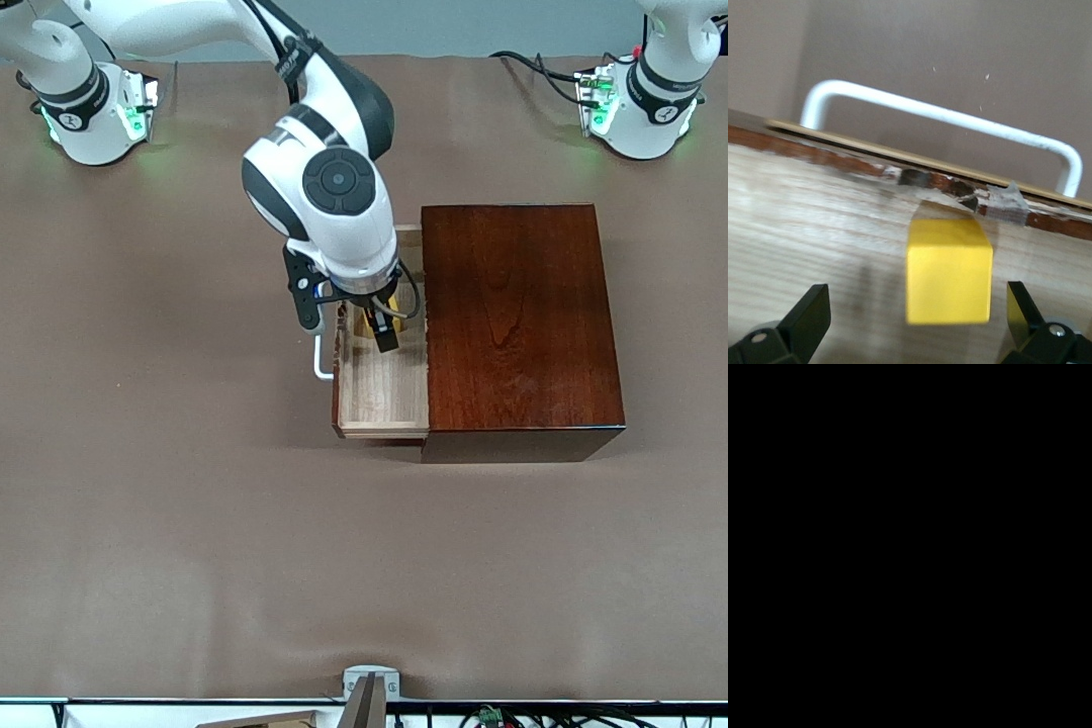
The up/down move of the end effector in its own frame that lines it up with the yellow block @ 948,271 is sixteen millimetres up.
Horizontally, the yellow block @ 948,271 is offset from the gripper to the right.
